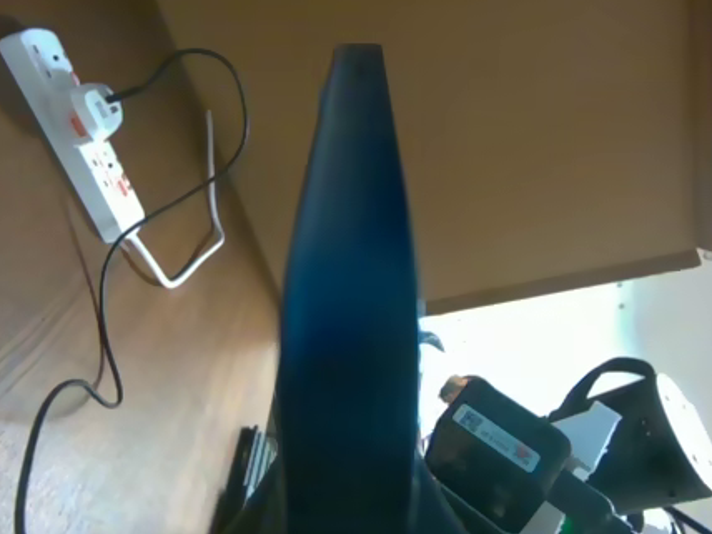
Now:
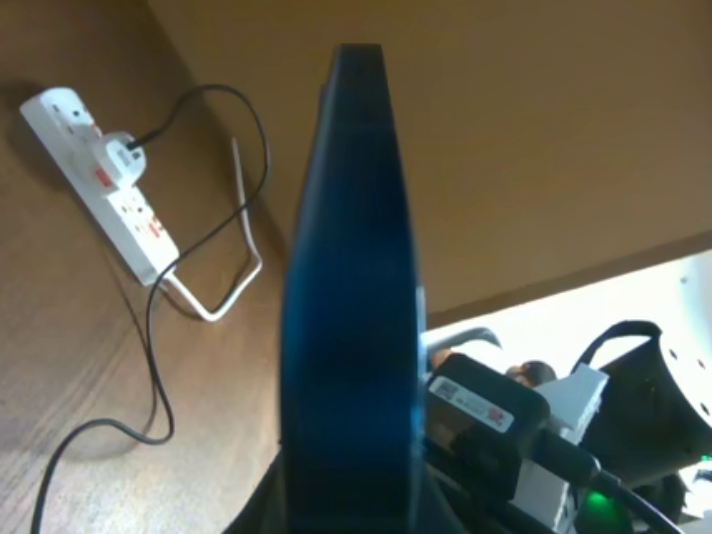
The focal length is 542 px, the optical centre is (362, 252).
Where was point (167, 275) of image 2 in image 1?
[129, 235]
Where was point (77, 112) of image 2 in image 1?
[57, 56]
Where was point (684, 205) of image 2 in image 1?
[634, 230]
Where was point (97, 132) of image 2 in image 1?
[75, 80]
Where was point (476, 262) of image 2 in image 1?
[434, 262]
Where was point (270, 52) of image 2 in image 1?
[257, 28]
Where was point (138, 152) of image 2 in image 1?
[116, 106]
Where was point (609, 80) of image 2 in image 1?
[580, 103]
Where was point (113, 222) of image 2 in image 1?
[82, 173]
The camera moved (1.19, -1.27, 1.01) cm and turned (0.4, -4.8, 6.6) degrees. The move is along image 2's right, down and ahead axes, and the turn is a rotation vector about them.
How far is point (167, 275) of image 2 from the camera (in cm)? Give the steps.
Same point in image 1: (129, 235)
Lens distortion: small
Corrected for the turn = (129, 235) rotated by (-0.4, 4.8, -6.6) degrees = (181, 263)
Disparity in x = 181 − 167 = 14 px
Pixels from centre = 181 − 362 = -181 px
Depth = (focal length × move right − pixels from centre × move ahead) ÷ disparity = (542 × 1.19 − (-181) × 1.01) ÷ 14 = (644.98 − (-182.81)) ÷ 14 = 827.79 ÷ 14 = 59.1 cm
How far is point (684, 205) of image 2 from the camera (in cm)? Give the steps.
Same point in image 1: (634, 230)
Lens distortion: small
Corrected for the turn = (634, 230) rotated by (-0.4, 4.8, -6.6) degrees = (689, 198)
Disparity in y = 198 − 205 = -7 px, too small to triangulate
Depth ≈ 88.3 cm
